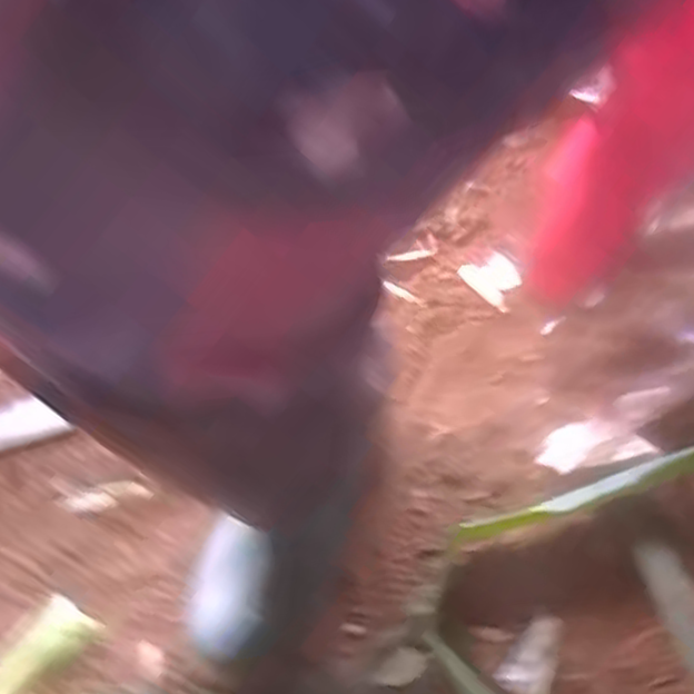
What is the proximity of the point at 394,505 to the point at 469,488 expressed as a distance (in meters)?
0.054

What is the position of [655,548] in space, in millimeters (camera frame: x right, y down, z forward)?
(200, 130, 518)

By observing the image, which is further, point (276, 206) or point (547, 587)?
point (547, 587)

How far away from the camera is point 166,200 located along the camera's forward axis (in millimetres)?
204

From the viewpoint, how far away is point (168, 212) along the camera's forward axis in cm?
20.6

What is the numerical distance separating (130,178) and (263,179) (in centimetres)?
3.0

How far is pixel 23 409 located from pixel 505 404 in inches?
14.36

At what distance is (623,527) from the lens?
0.538 metres

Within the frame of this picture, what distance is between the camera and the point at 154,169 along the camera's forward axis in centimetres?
20.1

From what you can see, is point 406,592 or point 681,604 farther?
point 406,592

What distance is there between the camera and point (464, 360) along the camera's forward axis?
0.666 metres

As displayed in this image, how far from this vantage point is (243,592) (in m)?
0.514

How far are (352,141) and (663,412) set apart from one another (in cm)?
44.1

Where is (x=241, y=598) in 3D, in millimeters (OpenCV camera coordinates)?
(-61, 152, 511)

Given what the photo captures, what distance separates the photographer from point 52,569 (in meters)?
0.583

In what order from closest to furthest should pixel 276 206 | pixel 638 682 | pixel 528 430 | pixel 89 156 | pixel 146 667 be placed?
pixel 89 156 → pixel 276 206 → pixel 638 682 → pixel 146 667 → pixel 528 430

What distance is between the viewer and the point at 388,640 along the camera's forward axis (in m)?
0.515

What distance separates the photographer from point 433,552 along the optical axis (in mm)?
551

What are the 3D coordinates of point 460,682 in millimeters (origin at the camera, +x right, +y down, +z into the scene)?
(68, 200, 485)

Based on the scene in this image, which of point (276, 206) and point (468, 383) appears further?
point (468, 383)

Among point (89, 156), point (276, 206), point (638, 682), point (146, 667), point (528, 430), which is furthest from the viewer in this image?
point (528, 430)

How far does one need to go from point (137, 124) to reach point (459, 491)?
0.434 m

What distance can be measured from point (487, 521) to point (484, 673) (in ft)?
0.349
